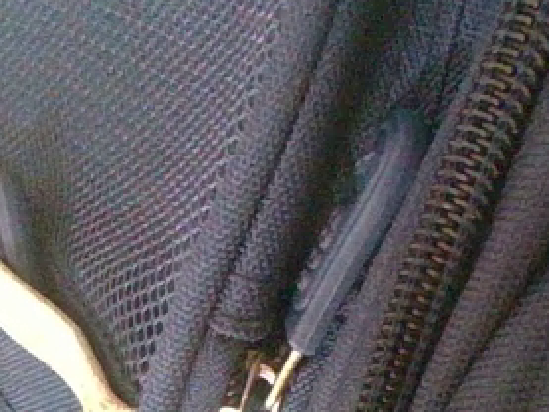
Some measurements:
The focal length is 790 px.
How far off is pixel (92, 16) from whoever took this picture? 5.1 inches
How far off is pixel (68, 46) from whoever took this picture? 5.3 inches
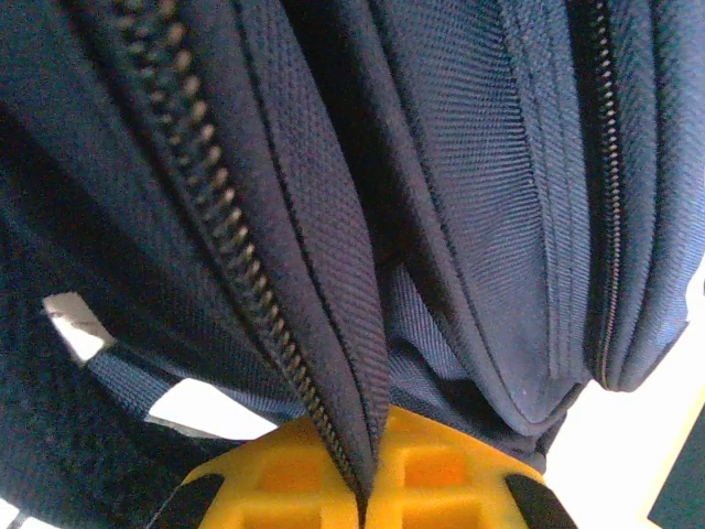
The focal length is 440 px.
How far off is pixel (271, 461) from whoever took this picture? 2.7 inches
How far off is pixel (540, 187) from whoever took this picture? 3.8 inches
